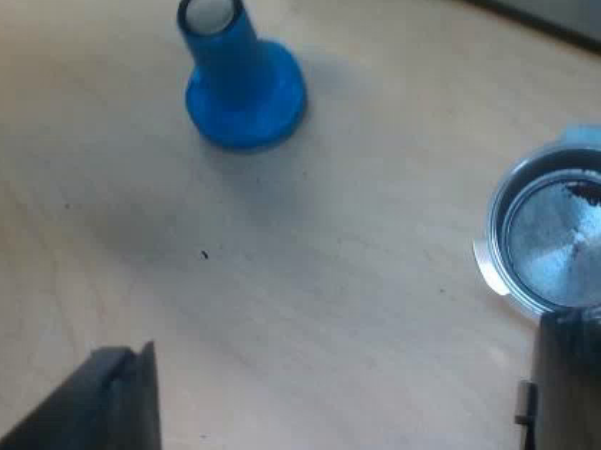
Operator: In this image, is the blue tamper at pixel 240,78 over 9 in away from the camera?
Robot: yes
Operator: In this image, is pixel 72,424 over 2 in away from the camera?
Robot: yes
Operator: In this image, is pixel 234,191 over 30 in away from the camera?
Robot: no
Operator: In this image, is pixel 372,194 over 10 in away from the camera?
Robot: yes
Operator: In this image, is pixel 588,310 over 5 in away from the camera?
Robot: yes
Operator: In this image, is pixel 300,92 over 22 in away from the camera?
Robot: no
